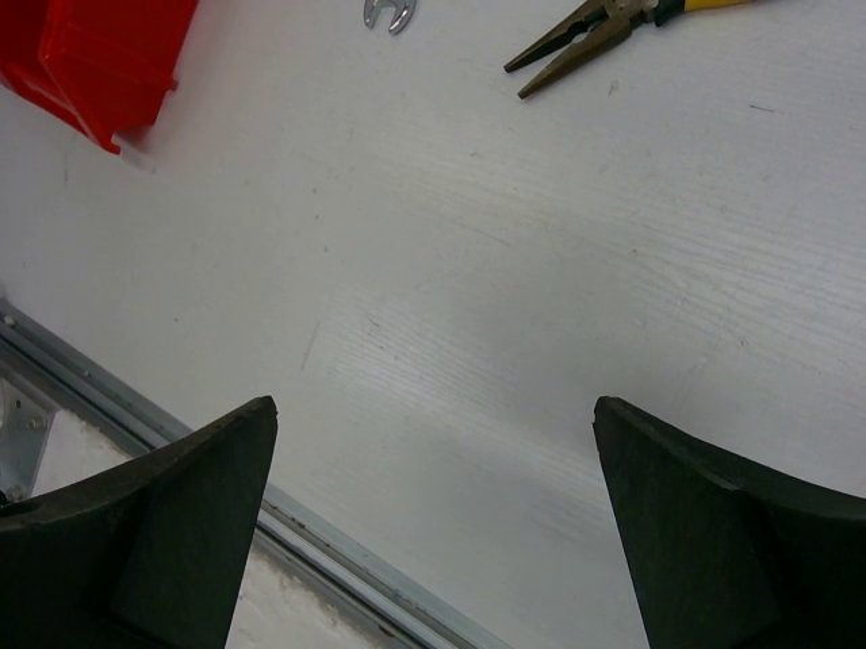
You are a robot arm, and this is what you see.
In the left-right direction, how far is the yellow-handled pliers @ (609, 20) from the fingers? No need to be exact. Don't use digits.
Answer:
right: eight centimetres
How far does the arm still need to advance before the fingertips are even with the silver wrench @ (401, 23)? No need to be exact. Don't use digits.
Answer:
twenty-three centimetres
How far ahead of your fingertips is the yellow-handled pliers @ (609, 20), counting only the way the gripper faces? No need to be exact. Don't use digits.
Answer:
eighteen centimetres
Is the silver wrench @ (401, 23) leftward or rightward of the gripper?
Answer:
left
